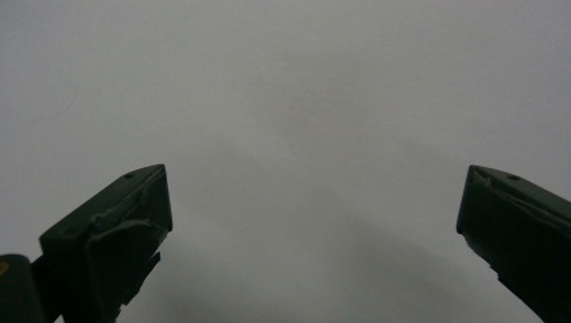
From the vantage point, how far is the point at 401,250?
0.134 meters

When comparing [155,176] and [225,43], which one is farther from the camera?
[225,43]

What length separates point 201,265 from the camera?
140 millimetres

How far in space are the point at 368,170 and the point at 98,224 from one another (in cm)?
12.1

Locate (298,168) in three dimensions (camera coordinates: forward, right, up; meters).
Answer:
(0.153, 0.007, -0.003)

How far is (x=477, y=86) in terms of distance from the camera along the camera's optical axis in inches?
6.33

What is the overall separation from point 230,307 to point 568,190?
0.166 m

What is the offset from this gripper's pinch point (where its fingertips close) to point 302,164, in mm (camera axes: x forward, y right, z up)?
(41, 0, 7)

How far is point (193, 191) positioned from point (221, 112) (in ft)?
0.160

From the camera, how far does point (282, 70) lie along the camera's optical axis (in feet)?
0.580

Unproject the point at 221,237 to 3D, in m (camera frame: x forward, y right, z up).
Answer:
(0.144, -0.031, -0.037)

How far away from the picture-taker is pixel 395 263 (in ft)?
0.433

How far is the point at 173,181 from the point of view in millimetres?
157

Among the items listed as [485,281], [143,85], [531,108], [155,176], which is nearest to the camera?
[155,176]

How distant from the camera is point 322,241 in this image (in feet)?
0.454

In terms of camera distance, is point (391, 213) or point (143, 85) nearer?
point (391, 213)

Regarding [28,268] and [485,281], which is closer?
[28,268]

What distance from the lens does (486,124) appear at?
152 mm

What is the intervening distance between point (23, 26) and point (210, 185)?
0.672 feet

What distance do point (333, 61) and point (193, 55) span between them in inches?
3.52

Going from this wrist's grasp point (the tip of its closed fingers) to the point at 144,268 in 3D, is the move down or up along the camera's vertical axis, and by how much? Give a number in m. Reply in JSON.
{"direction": "down", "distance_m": 0.019}

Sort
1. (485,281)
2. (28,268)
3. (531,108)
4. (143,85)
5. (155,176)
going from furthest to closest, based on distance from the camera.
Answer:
(143,85), (531,108), (485,281), (155,176), (28,268)

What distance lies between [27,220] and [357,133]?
18.5 cm

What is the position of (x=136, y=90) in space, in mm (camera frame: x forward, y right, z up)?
(182, -92, 45)

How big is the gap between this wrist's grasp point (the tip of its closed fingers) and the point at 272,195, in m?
0.040

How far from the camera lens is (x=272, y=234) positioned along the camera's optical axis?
0.142 m

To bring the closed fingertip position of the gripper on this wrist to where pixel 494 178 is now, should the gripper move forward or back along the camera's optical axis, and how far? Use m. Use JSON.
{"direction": "back", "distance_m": 0.035}
